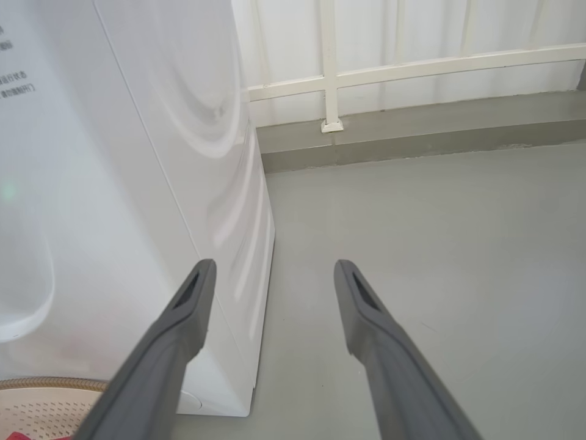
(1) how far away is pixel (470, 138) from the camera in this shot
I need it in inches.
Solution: 35.4 in
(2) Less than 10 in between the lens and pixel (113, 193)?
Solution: yes
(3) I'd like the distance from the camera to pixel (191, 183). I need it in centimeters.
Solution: 27.5 cm
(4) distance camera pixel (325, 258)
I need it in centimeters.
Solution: 66.7 cm
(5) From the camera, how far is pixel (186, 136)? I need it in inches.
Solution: 10.6 in
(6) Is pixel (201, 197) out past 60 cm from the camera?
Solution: no
